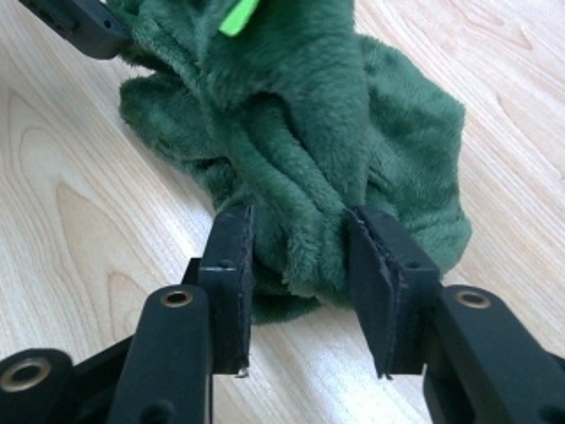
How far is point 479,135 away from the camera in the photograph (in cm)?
21.4

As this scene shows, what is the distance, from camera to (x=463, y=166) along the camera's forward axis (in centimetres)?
20.4

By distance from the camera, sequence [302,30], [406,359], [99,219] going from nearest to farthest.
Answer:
[406,359] → [302,30] → [99,219]

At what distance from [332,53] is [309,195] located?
38 millimetres

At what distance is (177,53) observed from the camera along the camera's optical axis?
144mm

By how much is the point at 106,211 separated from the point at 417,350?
0.155 meters

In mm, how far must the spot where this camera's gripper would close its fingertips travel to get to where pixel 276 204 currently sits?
12

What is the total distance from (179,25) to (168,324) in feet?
0.402

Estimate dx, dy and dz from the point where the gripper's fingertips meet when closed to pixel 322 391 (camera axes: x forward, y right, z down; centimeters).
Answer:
(4.0, 1.1, 6.4)

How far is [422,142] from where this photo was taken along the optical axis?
0.443 feet

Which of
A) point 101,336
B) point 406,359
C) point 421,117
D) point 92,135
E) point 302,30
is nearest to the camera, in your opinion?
point 406,359

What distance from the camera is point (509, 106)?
224mm

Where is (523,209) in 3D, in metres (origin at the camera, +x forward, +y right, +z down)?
(0.195, 0.120, -0.001)

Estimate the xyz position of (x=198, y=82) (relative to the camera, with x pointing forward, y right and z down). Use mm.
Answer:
(137, -30, -47)

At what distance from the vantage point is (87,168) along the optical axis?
0.190 m

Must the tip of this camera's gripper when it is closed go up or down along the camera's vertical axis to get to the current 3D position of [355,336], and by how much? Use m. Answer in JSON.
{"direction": "down", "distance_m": 0.046}

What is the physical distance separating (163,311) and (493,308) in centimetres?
5.7

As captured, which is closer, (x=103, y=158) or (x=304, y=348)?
(x=304, y=348)

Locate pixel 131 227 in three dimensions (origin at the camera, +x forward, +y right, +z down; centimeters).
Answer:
(17.8, -7.1, 0.7)

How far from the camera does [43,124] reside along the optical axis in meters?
0.201

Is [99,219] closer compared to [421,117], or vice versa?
[421,117]

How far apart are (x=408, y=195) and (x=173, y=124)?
0.349 ft

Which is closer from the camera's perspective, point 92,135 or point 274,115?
point 274,115

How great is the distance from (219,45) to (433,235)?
9.9 cm

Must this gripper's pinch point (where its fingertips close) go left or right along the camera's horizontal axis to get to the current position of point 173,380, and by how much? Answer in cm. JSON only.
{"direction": "left", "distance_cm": 1.9}

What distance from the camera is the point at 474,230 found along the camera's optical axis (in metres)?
0.188

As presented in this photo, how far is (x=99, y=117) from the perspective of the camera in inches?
8.07
